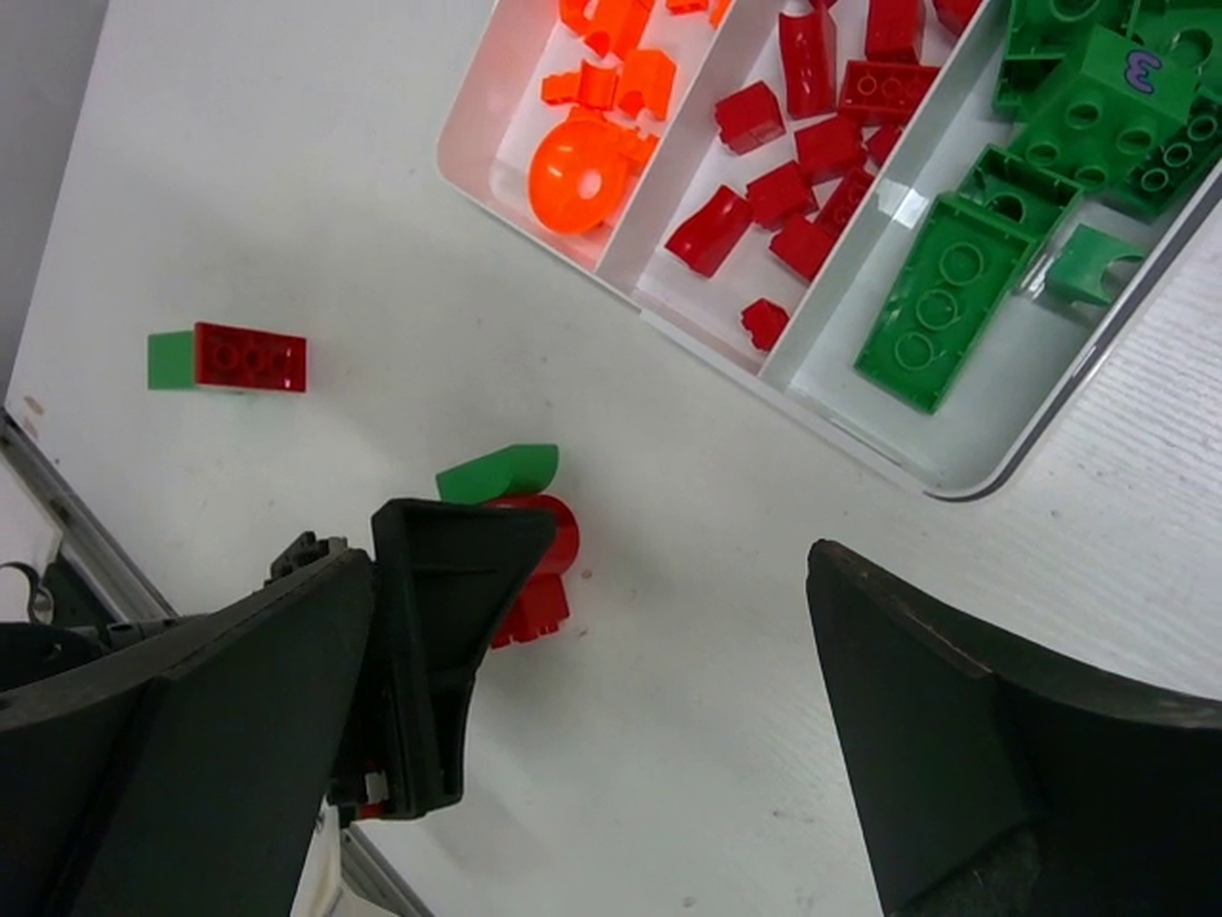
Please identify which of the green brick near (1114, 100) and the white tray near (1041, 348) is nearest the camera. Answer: the green brick
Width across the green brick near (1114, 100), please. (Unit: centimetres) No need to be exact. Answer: 3 cm
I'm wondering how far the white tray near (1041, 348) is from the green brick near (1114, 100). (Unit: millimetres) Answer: 74 mm
